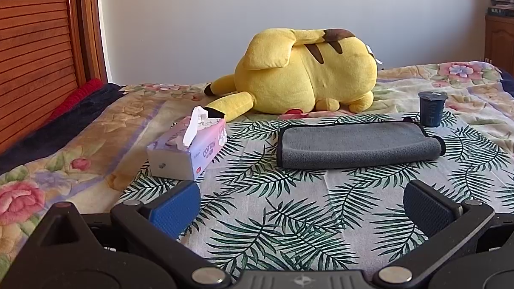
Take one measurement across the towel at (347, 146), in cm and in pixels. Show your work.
Real size: about 28.5 cm
Edges: (277, 150), (443, 141)
Size in the image = sqrt((443 - 277)^2 + (150 - 141)^2) = 166 px
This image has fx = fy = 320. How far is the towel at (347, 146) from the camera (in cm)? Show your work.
Distance = focal length * real size / size in the image = 320 * 28.5 / 166 = 54.9 cm
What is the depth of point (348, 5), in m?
1.739
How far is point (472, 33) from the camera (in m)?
1.819
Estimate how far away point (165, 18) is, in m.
1.693
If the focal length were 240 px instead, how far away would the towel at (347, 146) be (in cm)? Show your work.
Distance = focal length * real size / size in the image = 240 * 28.5 / 166 = 41.2 cm
